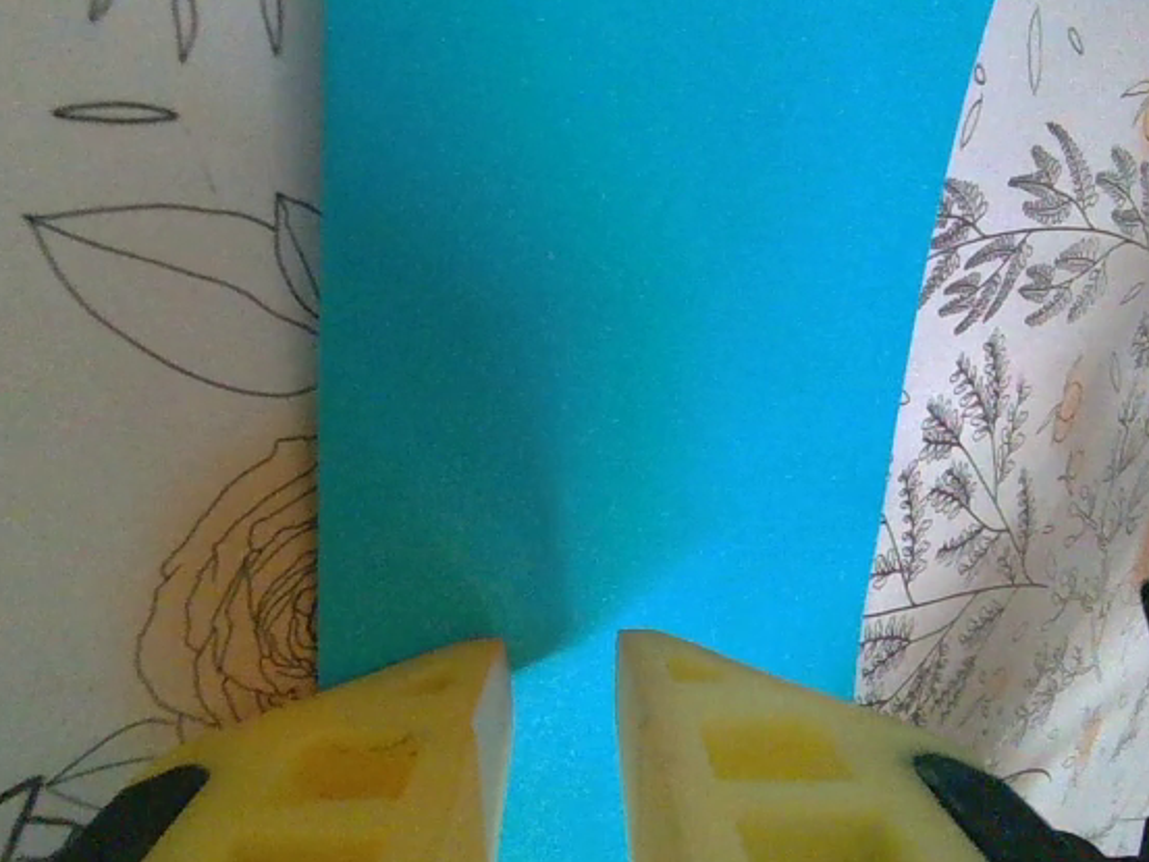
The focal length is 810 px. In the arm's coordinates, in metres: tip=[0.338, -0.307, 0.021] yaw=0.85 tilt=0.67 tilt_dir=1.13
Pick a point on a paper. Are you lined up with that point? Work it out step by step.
Paper: pixel (620, 252)
Spot straight below the gripper: (543, 660)
Gap right in the image ≈ 0.011 m
Gap up in the image ≈ 0.047 m
Image right, in the arm's axes = (cos(yaw), sin(yaw)) = (cos(0.85), sin(0.85)) = (0.660, 0.751)
Image up, in the arm's axes = (-sin(yaw), cos(yaw)) = (-0.751, 0.660)
Move = gap right × image right + gap up × image up = 0.011 × (0.660, 0.751) + 0.047 × (-0.751, 0.660) = (-0.028, 0.039) m
Goal = tip + move = (0.338, -0.307) + (-0.028, 0.039) = (0.310, -0.268) m
Distance to move = √((-0.028)² + 0.039²) = 0.048 m
Lined up (within 0.02 m)? 0.048 ≥ 0.02, so no
